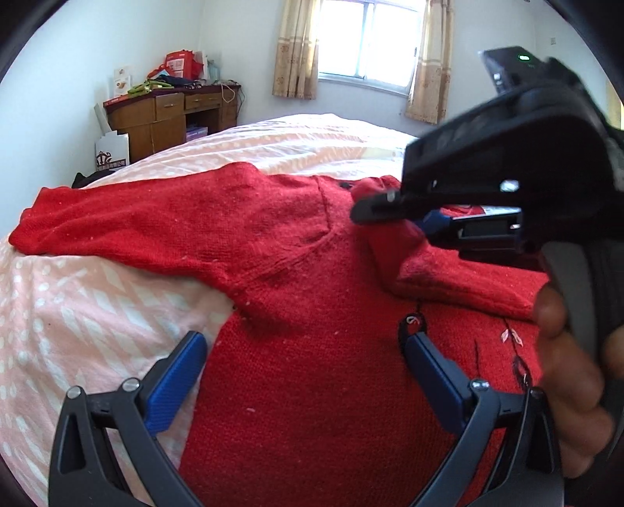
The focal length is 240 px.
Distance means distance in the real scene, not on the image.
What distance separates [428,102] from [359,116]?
0.641m

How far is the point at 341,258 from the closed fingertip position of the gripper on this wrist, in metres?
0.050

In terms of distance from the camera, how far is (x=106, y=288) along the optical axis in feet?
0.337

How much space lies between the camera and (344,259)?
0.491 feet

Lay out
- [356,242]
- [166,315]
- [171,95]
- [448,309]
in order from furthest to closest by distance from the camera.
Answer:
1. [171,95]
2. [356,242]
3. [448,309]
4. [166,315]

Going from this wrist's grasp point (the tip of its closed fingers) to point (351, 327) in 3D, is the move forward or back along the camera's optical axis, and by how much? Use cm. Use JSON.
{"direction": "back", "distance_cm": 2.0}

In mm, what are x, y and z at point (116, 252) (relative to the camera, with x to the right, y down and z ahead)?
(-123, -9, 120)

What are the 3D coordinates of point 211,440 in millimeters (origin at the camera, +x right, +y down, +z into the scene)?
(-34, 64, 66)

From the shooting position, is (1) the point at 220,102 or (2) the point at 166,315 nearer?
(2) the point at 166,315

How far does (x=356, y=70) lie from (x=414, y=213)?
228.7cm

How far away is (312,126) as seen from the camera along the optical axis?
0.591m

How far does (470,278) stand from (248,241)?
0.154m

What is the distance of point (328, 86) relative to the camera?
167.8 centimetres

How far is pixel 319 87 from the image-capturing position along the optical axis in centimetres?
169.8

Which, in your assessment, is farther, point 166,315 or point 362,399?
point 166,315

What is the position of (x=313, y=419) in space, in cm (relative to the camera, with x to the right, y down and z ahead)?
(0.3, 5.7, 7.7)

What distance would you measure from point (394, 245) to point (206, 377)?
0.403ft

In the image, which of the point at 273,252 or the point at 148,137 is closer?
the point at 273,252

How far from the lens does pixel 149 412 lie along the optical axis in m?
0.054

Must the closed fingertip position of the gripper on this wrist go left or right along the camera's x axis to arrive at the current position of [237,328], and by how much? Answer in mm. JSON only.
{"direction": "left", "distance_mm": 31}

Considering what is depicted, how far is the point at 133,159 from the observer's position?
4.043 feet

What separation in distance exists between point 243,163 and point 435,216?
0.184 meters

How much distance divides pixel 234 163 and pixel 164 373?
0.208m

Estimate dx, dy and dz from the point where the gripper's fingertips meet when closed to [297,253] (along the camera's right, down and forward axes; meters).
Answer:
(-0.004, -0.043, 0.018)

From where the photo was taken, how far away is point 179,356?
8.2 centimetres

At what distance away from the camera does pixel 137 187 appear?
194mm

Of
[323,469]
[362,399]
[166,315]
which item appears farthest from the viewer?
[166,315]
